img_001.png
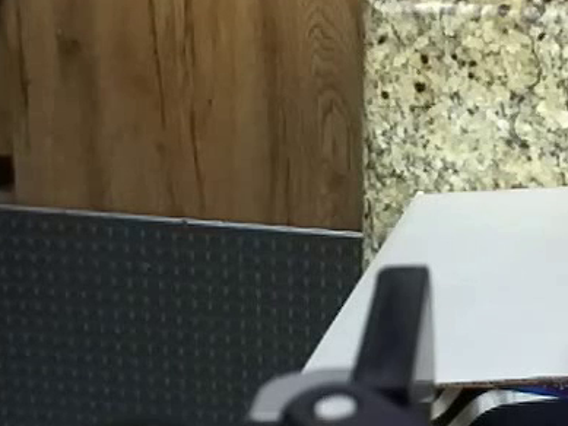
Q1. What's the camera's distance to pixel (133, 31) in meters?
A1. 1.62

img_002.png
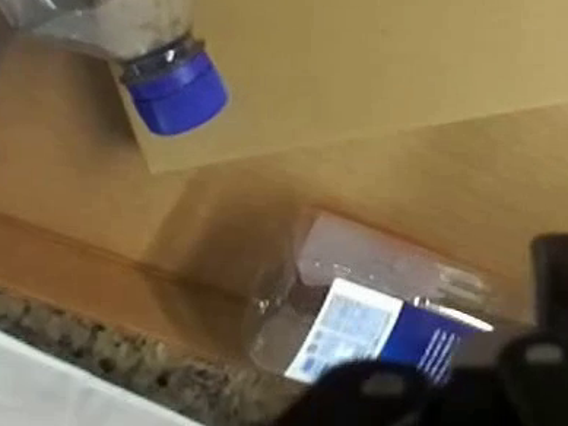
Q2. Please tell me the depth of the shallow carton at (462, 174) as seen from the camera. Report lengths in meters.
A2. 0.48

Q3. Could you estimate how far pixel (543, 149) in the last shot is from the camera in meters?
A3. 0.47

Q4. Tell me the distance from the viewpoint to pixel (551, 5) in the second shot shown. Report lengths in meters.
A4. 0.39

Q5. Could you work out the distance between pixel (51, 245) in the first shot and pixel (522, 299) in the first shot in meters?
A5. 1.37

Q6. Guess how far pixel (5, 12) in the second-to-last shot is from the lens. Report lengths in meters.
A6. 1.67

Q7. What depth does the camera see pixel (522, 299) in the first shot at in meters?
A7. 0.46

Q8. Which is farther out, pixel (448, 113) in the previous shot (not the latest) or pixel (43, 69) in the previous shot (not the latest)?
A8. pixel (43, 69) in the previous shot (not the latest)

